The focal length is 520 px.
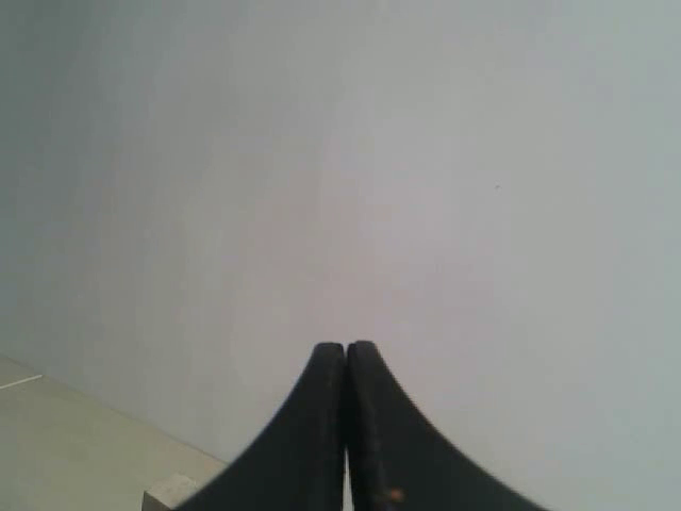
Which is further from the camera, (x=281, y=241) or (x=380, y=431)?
(x=281, y=241)

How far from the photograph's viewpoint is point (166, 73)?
32.05 inches

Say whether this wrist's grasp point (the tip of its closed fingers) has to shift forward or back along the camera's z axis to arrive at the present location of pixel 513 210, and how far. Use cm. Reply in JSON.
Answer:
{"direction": "forward", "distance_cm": 50.9}

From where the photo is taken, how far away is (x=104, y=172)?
88.8cm

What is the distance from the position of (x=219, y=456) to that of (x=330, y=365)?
865 mm

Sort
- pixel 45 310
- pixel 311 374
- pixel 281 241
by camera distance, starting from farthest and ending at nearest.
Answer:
pixel 45 310, pixel 281 241, pixel 311 374

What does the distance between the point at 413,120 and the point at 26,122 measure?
717mm

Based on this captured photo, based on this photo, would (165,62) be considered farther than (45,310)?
No

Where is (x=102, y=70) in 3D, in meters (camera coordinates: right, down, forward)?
(-0.386, -0.270, 0.865)

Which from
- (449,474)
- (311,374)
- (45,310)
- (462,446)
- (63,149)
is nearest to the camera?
(449,474)

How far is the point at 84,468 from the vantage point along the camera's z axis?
806mm

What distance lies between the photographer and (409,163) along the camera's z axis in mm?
673

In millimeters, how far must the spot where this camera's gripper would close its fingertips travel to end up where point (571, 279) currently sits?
560

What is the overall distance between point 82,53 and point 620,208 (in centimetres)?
84.0

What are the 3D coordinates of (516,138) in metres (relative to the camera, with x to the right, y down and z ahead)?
(0.209, -0.114, 0.619)

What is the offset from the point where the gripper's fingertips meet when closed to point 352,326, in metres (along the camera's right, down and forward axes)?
(0.018, 0.093, 0.615)

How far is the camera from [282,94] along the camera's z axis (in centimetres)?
73.7

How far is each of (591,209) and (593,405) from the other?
0.229m

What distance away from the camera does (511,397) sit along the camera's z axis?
0.656 metres

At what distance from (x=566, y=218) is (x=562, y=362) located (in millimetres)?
171

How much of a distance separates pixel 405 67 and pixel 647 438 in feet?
1.698

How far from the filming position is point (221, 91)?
30.59 inches

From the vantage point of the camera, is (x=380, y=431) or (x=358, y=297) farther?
(x=358, y=297)

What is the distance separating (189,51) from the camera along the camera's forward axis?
793 millimetres

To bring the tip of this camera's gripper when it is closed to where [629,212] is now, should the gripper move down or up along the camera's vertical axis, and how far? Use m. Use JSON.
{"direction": "up", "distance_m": 0.060}

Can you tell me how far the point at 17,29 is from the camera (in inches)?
36.93

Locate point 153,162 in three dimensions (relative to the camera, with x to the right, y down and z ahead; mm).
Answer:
(-296, -118, 843)
